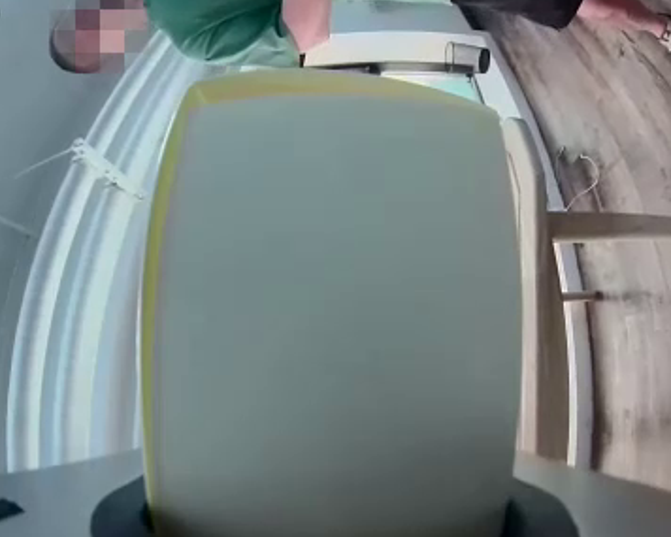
Query: How much more distant from the viewpoint is the spot at pixel (123, 227) than the spot at pixel (568, 211)?
Result: Roughly 73.2 centimeters
Query: how about the spot at pixel (98, 389), is it farther than 40 centimeters from the camera
Answer yes or no.
Result: Yes
Query: camera to the spot at pixel (78, 202) distance pls
Result: Roughly 86.2 centimeters
Query: I'd like the distance from the camera to the spot at pixel (349, 29).
Result: Roughly 178.6 centimeters
Query: Is it more than 62 centimeters from the camera to the spot at pixel (523, 95)? Answer yes or no.
Result: Yes
Query: Let me know the depth of the spot at pixel (402, 63).
Result: Roughly 196.4 centimeters
